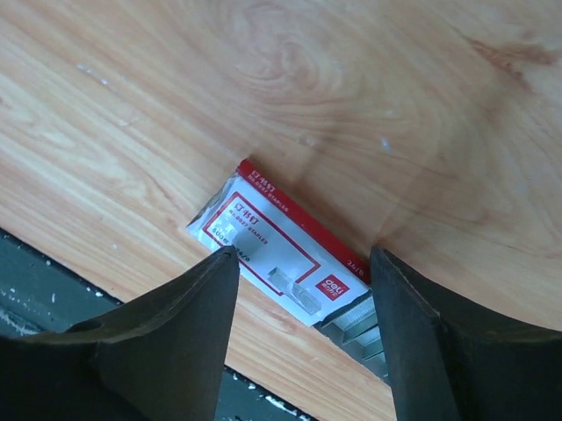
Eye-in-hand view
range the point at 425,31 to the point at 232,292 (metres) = 0.104
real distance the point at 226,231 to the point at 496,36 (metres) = 0.111
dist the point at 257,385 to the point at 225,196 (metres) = 0.134
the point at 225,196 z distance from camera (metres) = 0.143
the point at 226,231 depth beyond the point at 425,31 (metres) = 0.047
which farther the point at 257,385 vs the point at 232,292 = point at 257,385
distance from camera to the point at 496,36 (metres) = 0.098
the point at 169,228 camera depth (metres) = 0.175
